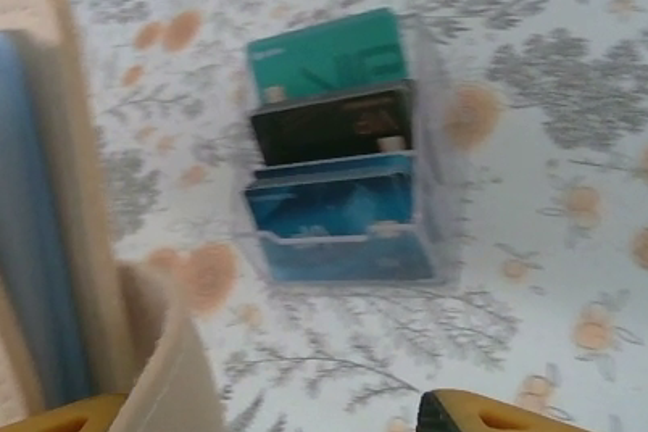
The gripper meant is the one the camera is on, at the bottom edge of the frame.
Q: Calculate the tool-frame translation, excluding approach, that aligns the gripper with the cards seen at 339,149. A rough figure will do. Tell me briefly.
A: Move 3 cm right and 5 cm down.
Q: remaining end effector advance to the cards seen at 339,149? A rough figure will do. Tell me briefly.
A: It's 22 cm.
